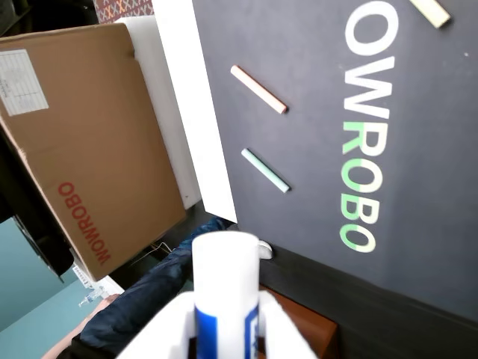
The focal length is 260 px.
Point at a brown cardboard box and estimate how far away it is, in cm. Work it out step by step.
Position in the image: (83, 143)
Endpoints: (50, 31), (123, 263)
Span in pixels = sqrt((123 - 50)^2 + (263 - 31)^2) = 243 px
Real span: about 38.7 cm
Depth = focal length * real span / span in pixels = 260 * 38.7 / 243 = 41.4 cm
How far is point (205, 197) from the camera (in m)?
0.466
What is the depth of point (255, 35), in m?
0.271
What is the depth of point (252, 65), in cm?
28.9
